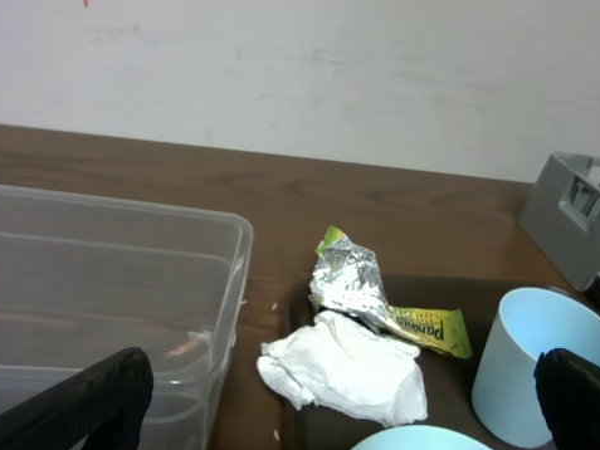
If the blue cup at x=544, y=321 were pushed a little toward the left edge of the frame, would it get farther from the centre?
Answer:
no
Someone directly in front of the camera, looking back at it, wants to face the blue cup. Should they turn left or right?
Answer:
left
